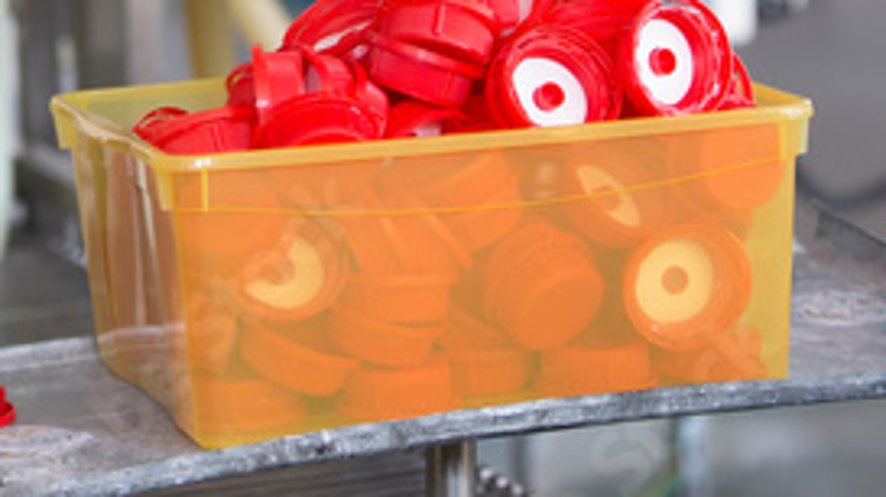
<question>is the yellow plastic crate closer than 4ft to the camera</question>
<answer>no</answer>
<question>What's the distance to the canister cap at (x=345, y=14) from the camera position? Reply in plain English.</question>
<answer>Maybe 5.5ft.</answer>
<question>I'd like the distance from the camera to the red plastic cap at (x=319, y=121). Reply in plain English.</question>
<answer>5.2ft, roughly.</answer>
